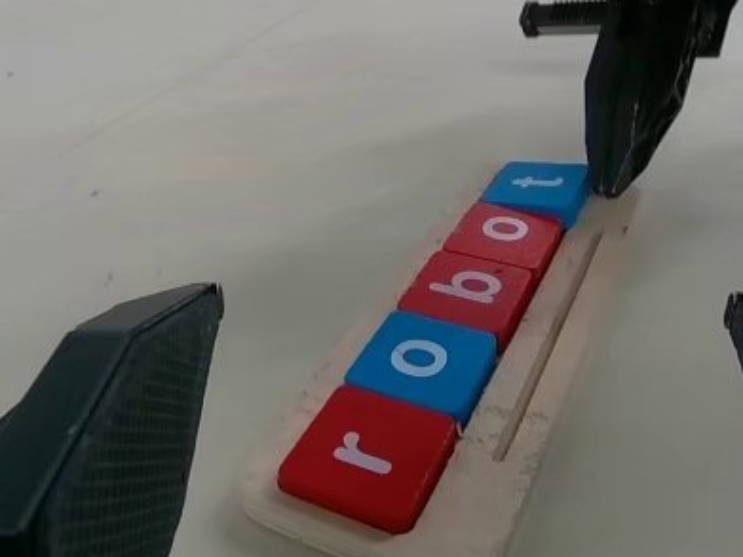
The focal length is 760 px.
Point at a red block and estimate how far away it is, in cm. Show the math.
Pixel: (371, 455)
Endpoints: (306, 431), (436, 481)
Apparent size = sqrt((436 - 306)^2 + (481 - 431)^2) = 139 px
True size ≈ 3.2 cm
Depth = focal length * true size / apparent size = 760 * 3.2 / 139 = 17.5 cm
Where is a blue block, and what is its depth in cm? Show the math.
Pixel: (434, 364)
Endpoints: (371, 341), (485, 383)
Apparent size = sqrt((485 - 371)^2 + (383 - 341)^2) = 121 px
True size ≈ 3.2 cm
Depth = focal length * true size / apparent size = 760 * 3.2 / 121 = 20.1 cm
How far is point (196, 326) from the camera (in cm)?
9.3
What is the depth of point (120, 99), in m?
0.38
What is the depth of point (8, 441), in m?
0.06
